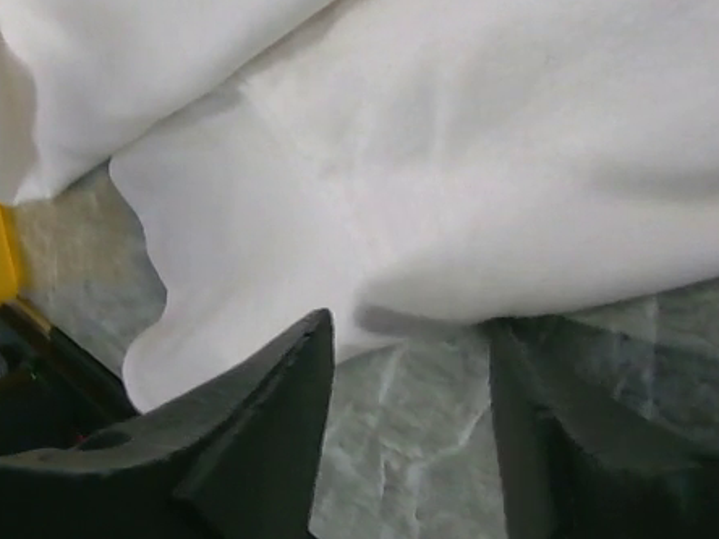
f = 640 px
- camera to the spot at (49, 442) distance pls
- I'd say 0.392 metres.
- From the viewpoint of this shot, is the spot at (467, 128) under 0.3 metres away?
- Yes.
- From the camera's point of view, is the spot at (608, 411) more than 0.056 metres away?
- Yes.
